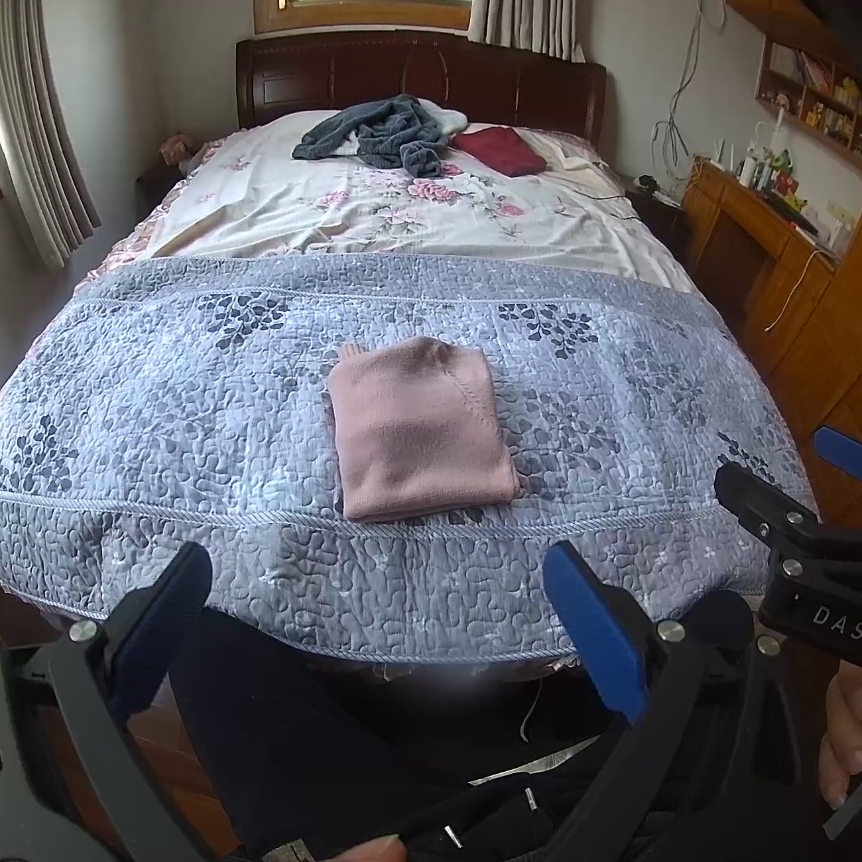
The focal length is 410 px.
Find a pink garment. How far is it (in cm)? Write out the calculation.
Pixel: (416, 431)
Opposite edges: (334, 437), (497, 417)
Apparent span = sqrt((497 - 334)**2 + (437 - 417)**2) = 164 px
Physical span ~ 21.5 cm
Distance from the camera = focal length * physical span / apparent span = 410 * 21.5 / 164 = 53.8 cm
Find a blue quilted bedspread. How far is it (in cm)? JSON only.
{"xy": [144, 412], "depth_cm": 55.9}
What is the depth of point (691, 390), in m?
0.597
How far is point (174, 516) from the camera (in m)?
0.471
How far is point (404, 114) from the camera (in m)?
1.226
